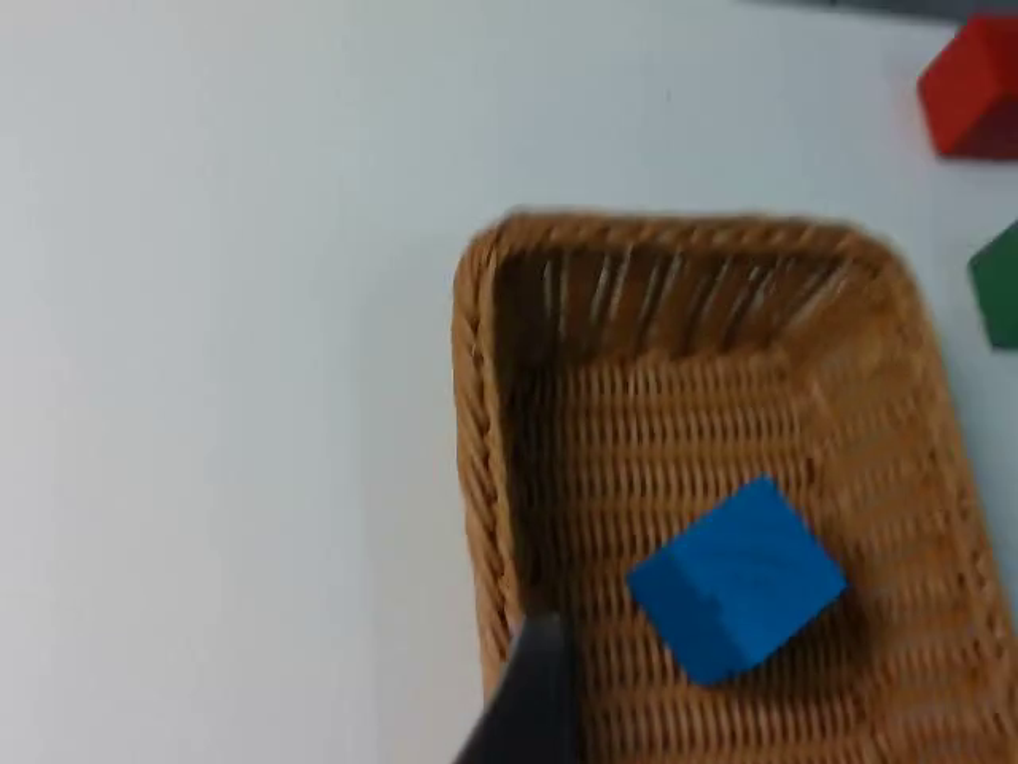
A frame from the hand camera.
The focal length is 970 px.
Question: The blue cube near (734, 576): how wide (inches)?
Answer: 2.8 inches.

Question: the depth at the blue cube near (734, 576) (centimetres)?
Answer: 34.5 centimetres.

